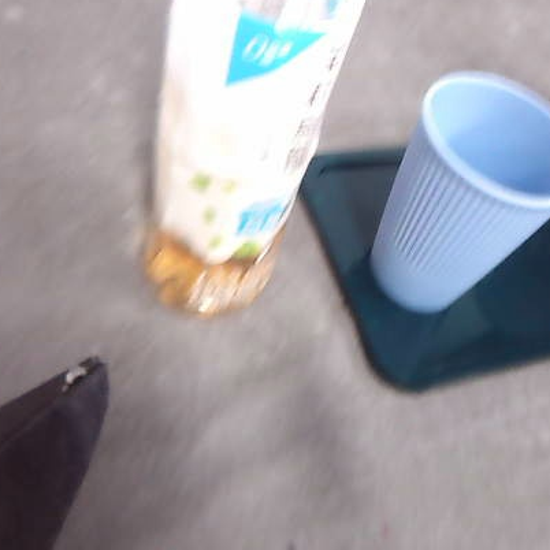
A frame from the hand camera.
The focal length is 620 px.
Estimate the gripper-frame move that brings the fingertips to the pale jasmine tea bottle. Answer in a sentence.
Answer:
The move that takes the tool tip to the pale jasmine tea bottle, in its own frame, is 1 in to the left, 1 in up and 4 in forward.
